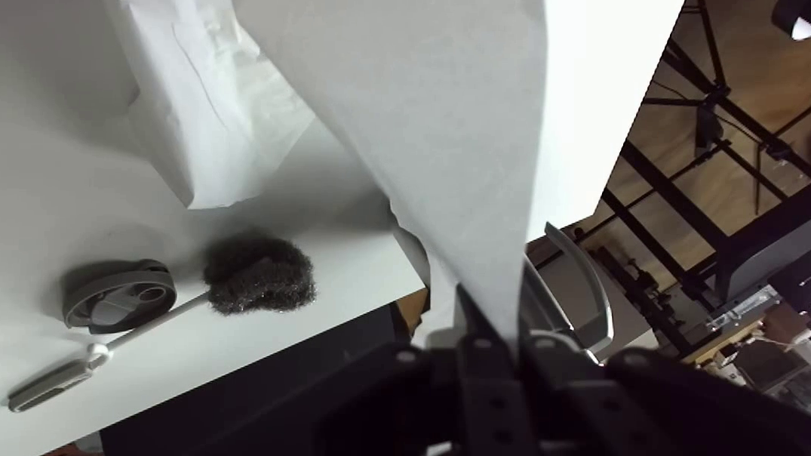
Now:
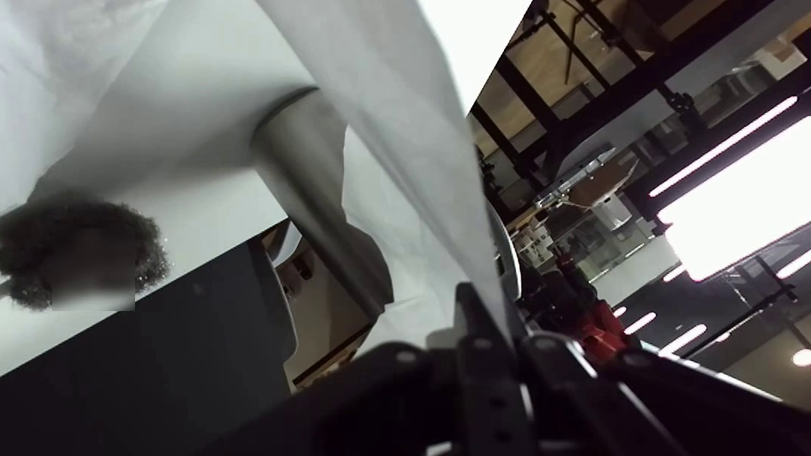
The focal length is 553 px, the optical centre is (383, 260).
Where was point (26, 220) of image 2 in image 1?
[226, 247]
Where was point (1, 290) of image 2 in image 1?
[204, 297]
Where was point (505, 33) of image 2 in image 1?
[618, 129]
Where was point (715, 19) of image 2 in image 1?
out of view
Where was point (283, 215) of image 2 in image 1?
[420, 284]
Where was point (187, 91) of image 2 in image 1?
[340, 159]
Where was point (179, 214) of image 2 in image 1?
[333, 267]
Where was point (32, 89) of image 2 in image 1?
[242, 148]
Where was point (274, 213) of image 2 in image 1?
[411, 280]
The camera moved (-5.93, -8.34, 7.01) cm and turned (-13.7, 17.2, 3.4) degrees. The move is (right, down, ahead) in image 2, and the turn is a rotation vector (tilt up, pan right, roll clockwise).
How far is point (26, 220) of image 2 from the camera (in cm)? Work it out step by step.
Match in image 1: (226, 247)
Lens distortion: small
Without the rotation = (226, 247) rotated by (13.7, -17.2, -3.4) degrees = (7, 115)
Parallax in y = 115 - 220 = -105 px
Pixels from centre = 115 - 260 = -145 px
Depth = (focal length · move down - pixels from centre · move ahead) / parallax = (553 · (-8.34) - (-145) · 7.01) / (-105) = (-4612.02 - (-1016.45)) / (-105) = -3595.57 / (-105) = 34.2 cm
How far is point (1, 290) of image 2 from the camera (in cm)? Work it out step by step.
Match in image 1: (204, 297)
Lens distortion: small
Without the rotation = (204, 297) rotated by (13.7, -17.2, -3.4) degrees = (-11, 176)
Parallax in y = 176 - 290 = -114 px
Pixels from centre = 176 - 260 = -84 px
Depth = (focal length · move down - pixels from centre · move ahead) / parallax = (553 · (-8.34) - (-84) · 7.01) / (-114) = (-4612.02 - (-588.84)) / (-114) = -4023.18 / (-114) = 35.3 cm
